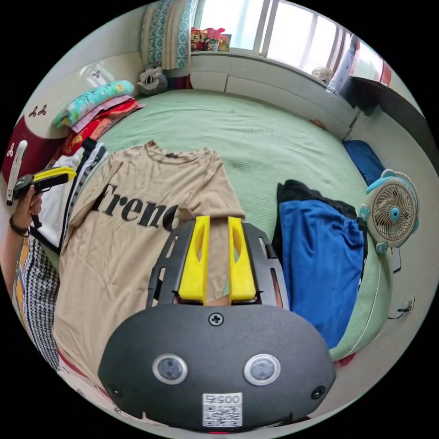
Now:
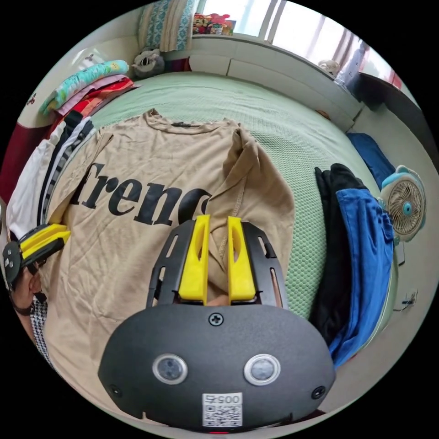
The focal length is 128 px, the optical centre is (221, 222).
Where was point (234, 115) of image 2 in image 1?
[216, 142]
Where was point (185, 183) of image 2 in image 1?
[170, 201]
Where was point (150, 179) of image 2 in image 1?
[148, 199]
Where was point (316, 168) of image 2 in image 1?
[279, 183]
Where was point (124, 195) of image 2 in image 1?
[131, 208]
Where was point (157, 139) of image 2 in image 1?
[153, 169]
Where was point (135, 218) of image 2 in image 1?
[138, 223]
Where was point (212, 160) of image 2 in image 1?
[190, 184]
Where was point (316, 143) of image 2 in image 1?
[292, 158]
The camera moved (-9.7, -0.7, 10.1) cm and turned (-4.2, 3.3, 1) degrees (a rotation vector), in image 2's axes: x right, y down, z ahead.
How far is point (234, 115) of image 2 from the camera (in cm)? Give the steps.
Match in image 1: (216, 142)
Lens distortion: too large to triangulate
Depth by eye ≈ 33.0 cm
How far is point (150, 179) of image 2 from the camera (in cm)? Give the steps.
Match in image 1: (148, 199)
Lens distortion: too large to triangulate
Depth by eye ≈ 20.7 cm
